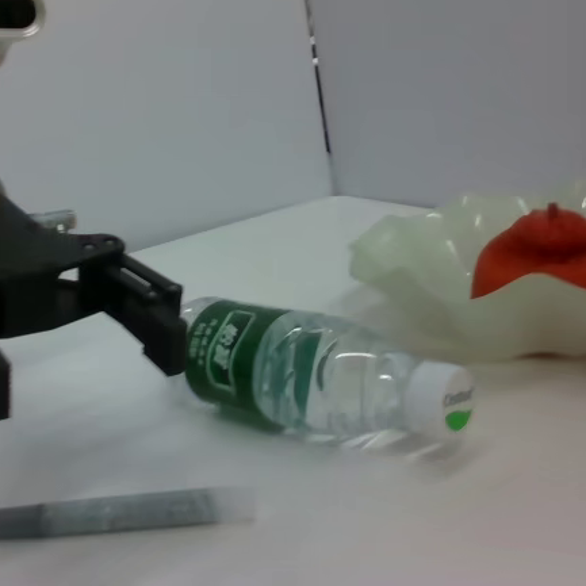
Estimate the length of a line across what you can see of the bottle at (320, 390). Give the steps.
True size ≈ 5.9 cm
Edges: (312, 435), (335, 317)
Apparent size = √((335 - 312)² + (435 - 317)²) = 120 px
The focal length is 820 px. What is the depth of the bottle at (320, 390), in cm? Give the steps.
Distance from the camera = focal length · true size / apparent size = 820 · 5.9 / 120 = 40.3 cm
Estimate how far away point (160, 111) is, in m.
0.884
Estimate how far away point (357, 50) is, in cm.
86.0
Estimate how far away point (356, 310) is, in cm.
58.1
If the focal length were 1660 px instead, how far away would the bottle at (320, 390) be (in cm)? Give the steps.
Distance from the camera = focal length · true size / apparent size = 1660 · 5.9 / 120 = 81.6 cm
